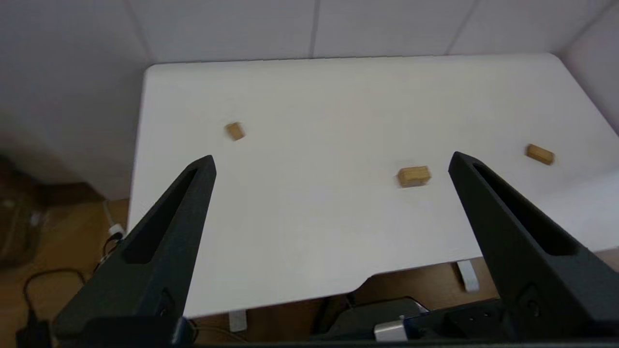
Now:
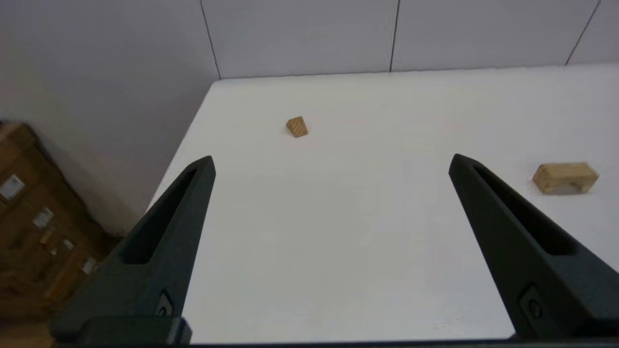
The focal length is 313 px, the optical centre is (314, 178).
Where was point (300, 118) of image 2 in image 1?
[238, 123]
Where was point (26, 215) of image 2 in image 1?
out of view
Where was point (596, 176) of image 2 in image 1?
[430, 176]
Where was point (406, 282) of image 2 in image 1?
[313, 257]
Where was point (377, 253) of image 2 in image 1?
[296, 239]
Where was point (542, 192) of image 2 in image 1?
[401, 185]
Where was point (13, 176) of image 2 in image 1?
out of view
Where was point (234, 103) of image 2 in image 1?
[173, 100]
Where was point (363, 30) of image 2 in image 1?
[285, 29]
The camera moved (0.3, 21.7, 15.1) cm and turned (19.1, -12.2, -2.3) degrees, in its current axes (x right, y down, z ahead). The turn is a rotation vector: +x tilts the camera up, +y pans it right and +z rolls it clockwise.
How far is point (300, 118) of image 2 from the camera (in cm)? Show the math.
In image 1: (238, 123)
Lens distortion: small
With the camera's turn undone = (238, 123) rotated by (-19.1, 12.2, 2.3) degrees = (307, 227)
Disparity in y = 227 − 118 = 109 px
Pixels from centre = 227 − 178 = 49 px
Depth = (focal length × move down − pixels from centre × move ahead) ÷ disparity = (313 × 21.7 − 49 × 15.1) ÷ 109 = (6792.1 − 739.9) ÷ 109 = 6052.2 ÷ 109 = 55.5 cm
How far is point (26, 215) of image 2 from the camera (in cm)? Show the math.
In image 1: out of view, so can't triangulate
Estimated depth ≈ 90.1 cm
